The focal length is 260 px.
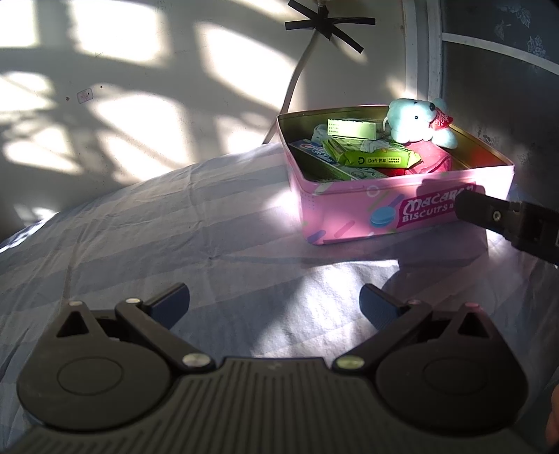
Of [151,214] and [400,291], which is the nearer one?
[400,291]

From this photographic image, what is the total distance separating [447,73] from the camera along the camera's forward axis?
459mm

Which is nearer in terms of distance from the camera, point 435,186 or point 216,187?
point 435,186

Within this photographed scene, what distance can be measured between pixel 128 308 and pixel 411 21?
2.467ft

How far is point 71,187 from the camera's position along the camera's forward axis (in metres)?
0.440

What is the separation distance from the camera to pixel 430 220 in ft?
0.841

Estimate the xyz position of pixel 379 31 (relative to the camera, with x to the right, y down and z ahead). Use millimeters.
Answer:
(256, -463, 456)

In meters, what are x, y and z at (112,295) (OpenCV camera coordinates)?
(-0.178, 0.079, 0.243)

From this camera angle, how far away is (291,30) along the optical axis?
417 mm

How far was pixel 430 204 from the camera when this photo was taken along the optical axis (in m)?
0.242

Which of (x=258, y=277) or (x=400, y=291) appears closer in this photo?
(x=400, y=291)

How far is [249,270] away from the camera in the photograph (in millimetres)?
253

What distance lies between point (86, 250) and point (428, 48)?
2.778 feet

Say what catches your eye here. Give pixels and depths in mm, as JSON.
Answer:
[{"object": "striped bedsheet", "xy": [175, 227], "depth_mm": 330}]

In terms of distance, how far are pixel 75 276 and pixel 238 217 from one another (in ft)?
0.796

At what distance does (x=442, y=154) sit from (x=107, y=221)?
52.5 centimetres

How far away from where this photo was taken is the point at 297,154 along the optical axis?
0.403 metres

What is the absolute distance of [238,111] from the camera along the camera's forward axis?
0.490m
